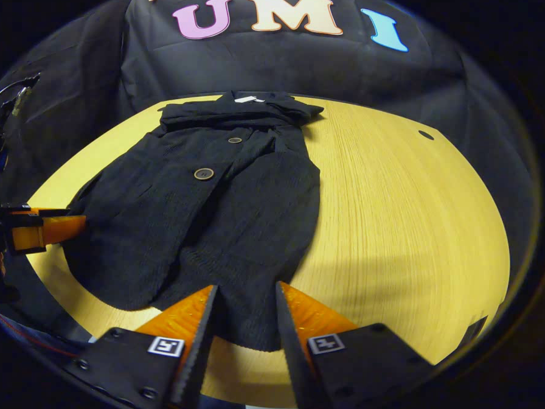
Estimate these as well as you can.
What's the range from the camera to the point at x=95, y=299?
around 10.0 cm
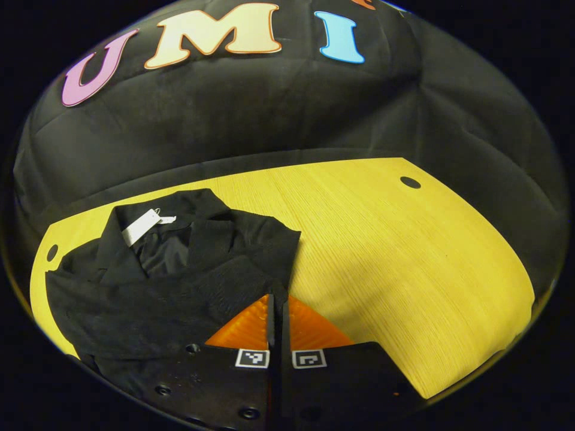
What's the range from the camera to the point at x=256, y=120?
around 43.3 cm
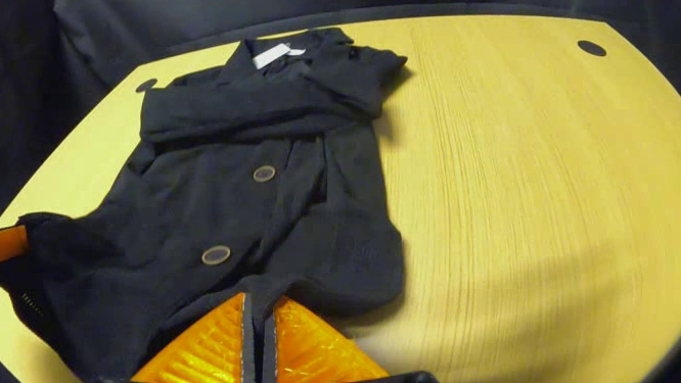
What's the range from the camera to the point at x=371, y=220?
around 22.9 cm
